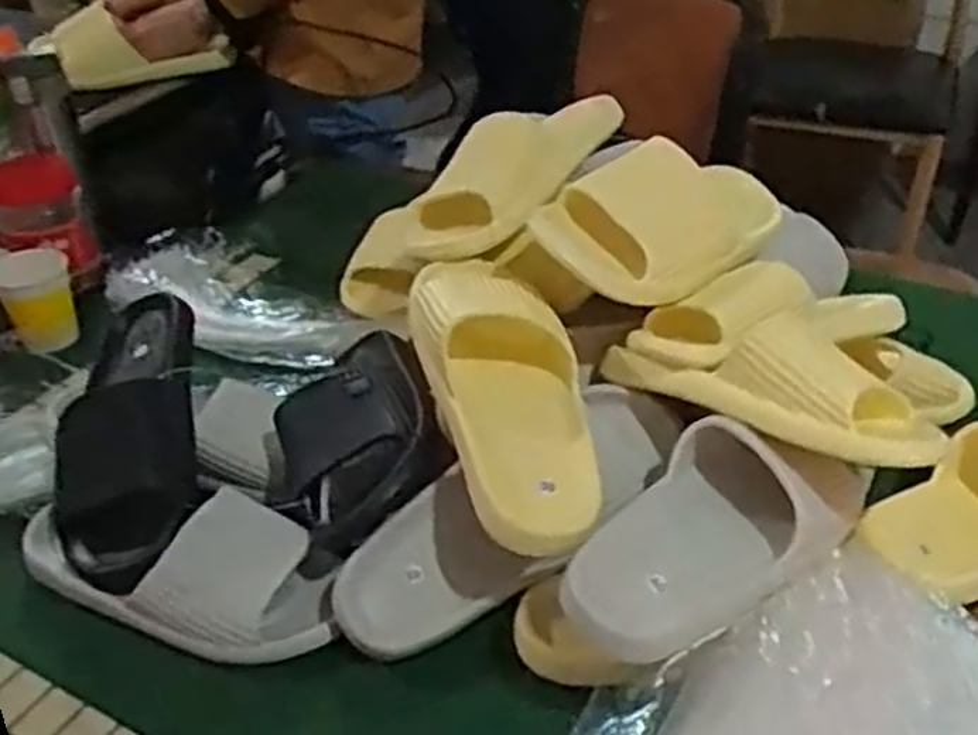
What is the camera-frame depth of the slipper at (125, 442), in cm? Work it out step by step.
Opposite edges: (129, 304), (129, 592)
True span across the view ≈ 22.4 cm
Apparent span = 592 - 304 = 288 px
Focal length ≈ 1000 px
Depth = focal length · true span / apparent span = 1000 · 22.4 / 288 = 77.8 cm
